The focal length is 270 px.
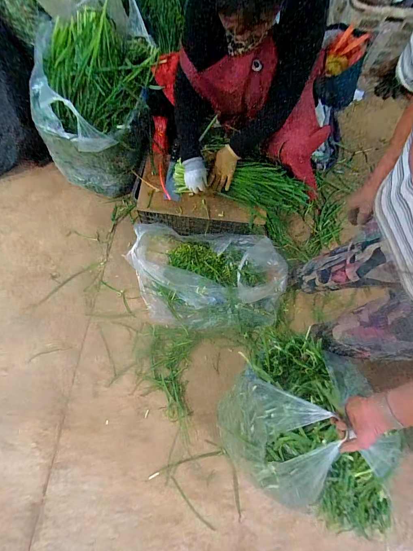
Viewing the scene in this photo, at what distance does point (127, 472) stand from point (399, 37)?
2.739 m

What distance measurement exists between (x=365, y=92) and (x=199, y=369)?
198.2 cm

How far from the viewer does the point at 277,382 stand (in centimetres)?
73.2

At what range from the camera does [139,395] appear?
115.8 cm

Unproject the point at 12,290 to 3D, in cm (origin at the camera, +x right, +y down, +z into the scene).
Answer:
(-90.4, 7.1, 126.8)

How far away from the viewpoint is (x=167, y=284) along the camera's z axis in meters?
1.177

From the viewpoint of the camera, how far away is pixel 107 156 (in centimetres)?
112.5

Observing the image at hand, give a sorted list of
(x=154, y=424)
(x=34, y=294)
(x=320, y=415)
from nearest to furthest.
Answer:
(x=320, y=415) < (x=154, y=424) < (x=34, y=294)

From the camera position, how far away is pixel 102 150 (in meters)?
1.055

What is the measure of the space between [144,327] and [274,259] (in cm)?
64.4

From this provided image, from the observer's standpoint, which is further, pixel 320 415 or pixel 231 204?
pixel 231 204

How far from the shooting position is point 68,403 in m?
1.157

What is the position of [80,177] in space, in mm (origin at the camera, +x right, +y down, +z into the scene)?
(-598, -465, 1292)

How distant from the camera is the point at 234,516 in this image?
1.069m

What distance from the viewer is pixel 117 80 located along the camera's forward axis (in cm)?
107.8

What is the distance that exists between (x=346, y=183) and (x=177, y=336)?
1.245m

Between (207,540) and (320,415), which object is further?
(207,540)

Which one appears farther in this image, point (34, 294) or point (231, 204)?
point (34, 294)

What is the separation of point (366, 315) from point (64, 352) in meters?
1.185

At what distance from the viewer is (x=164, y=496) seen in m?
1.079

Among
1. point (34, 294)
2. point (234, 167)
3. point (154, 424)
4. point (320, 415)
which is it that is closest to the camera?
point (320, 415)

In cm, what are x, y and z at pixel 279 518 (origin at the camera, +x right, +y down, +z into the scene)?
(28.8, 96.1, 107.5)

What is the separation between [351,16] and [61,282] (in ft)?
7.128
